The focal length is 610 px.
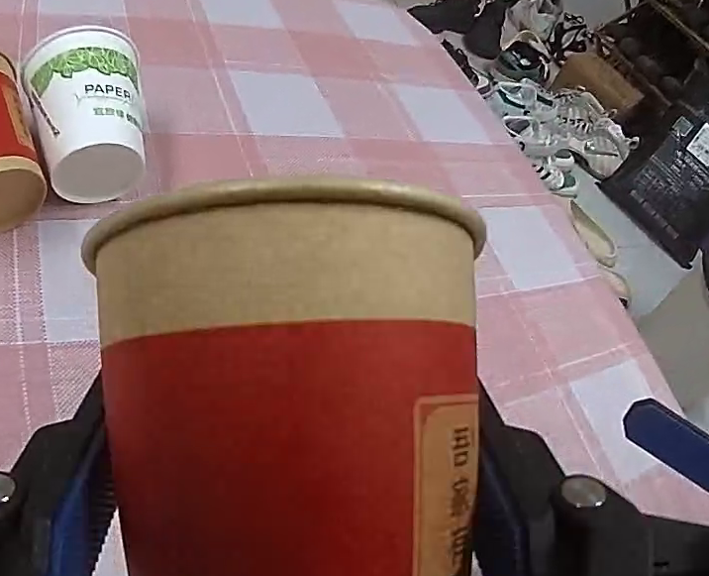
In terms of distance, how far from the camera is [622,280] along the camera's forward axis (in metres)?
1.33

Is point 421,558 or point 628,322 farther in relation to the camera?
point 628,322

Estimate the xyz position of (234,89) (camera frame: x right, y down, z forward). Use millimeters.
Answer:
(-89, -147, 432)

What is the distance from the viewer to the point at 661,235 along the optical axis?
148.0 centimetres

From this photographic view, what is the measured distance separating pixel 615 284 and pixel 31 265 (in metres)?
1.28

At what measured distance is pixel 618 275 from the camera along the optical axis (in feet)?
4.38

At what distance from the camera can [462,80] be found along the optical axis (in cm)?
58.5

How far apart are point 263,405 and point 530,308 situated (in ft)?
1.18

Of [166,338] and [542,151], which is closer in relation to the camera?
[166,338]

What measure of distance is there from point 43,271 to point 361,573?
26.2 centimetres

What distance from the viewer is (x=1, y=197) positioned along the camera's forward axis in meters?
0.26

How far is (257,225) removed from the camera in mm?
76

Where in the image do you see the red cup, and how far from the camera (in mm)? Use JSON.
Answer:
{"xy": [290, 464], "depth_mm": 74}

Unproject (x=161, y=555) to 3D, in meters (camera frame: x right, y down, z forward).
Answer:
(-0.027, 0.040, 0.080)

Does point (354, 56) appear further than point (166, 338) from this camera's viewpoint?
Yes

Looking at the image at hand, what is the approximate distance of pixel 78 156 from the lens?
280 millimetres

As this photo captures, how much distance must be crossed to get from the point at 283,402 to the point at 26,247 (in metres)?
0.27

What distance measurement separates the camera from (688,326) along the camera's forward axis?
1004 mm

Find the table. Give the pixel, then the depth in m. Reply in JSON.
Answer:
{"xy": [305, 67], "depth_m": 0.488}
